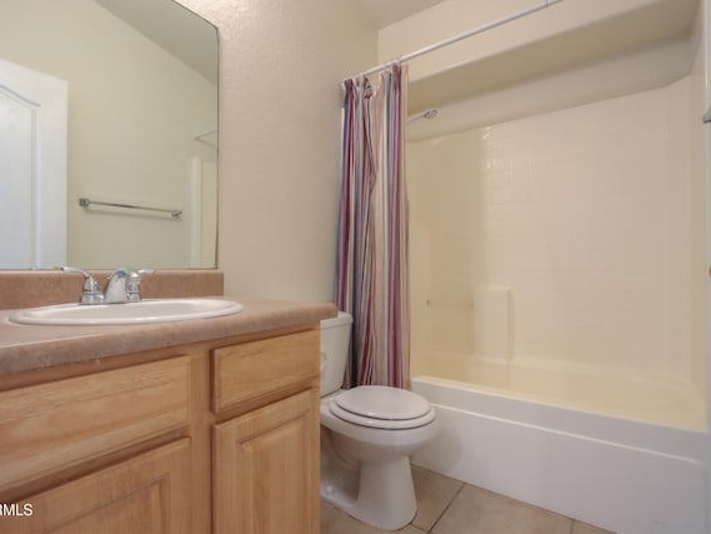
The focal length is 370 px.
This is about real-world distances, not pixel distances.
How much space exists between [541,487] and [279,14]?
222cm

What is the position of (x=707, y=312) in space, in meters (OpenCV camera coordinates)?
(1.22, 0.16, 1.34)

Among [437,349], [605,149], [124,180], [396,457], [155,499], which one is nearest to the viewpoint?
[155,499]

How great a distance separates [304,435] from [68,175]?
0.95 metres

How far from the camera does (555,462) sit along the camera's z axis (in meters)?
1.46

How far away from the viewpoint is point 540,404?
1500 millimetres

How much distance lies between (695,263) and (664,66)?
967 mm

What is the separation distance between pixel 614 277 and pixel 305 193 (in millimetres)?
1743

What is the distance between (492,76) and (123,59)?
182 cm

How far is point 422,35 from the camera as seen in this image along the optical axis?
207cm

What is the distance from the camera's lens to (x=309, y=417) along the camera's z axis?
0.96 meters

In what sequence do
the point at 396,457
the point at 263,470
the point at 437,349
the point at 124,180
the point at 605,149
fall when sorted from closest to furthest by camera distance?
the point at 263,470, the point at 124,180, the point at 396,457, the point at 605,149, the point at 437,349

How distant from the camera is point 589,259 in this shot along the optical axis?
7.14ft

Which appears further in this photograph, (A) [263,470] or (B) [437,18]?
(B) [437,18]

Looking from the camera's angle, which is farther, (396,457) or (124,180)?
(396,457)

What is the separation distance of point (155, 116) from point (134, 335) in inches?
36.4

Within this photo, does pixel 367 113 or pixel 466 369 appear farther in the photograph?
pixel 466 369

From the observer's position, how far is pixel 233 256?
1426 mm

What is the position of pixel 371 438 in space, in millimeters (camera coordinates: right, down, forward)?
(53, 578, 1265)

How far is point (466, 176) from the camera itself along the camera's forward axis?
255 cm

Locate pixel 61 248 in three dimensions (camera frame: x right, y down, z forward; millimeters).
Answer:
(-807, -51, 1001)

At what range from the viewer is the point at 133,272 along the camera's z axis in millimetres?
1017

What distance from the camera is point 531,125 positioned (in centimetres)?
233
